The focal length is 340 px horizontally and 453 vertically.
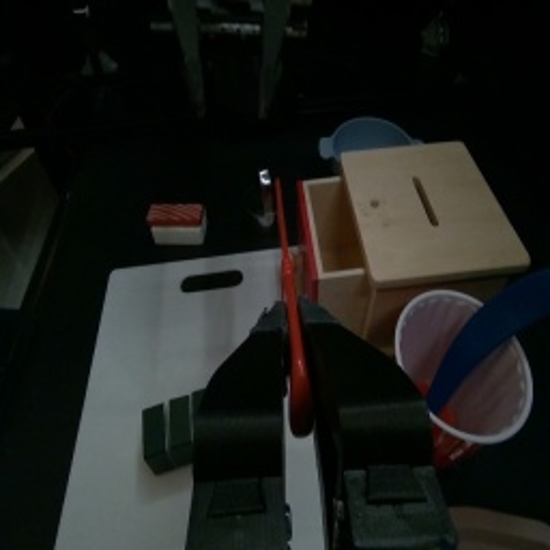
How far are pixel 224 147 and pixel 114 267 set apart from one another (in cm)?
24.0

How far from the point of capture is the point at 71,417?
0.34 metres

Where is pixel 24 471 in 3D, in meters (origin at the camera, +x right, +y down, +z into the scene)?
(-0.238, 0.138, 0.314)

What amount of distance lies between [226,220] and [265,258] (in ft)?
0.27

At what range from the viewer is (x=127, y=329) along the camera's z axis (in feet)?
1.28

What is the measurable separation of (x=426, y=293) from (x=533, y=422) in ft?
0.56

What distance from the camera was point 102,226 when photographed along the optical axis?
0.48 m

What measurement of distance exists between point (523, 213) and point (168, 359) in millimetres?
517

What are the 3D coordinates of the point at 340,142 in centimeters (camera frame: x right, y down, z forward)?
(10.5, -16.4, 55.4)

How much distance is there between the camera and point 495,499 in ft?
0.99

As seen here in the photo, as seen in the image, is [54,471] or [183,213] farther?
[183,213]

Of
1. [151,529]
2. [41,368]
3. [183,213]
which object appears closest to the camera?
[151,529]

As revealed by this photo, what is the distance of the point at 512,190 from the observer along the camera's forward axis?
0.52 m

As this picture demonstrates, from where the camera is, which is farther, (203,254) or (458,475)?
(203,254)

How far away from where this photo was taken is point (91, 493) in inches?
11.90

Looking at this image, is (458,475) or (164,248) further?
(164,248)

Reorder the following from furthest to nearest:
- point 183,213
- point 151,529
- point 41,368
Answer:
point 183,213 → point 41,368 → point 151,529

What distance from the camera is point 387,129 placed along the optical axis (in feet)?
1.81

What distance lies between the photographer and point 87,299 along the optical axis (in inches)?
16.32

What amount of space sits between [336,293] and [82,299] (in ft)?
1.02

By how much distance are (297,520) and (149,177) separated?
0.43m

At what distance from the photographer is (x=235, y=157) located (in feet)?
1.83

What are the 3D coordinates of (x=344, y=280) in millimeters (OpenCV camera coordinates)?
(64, 3, 318)
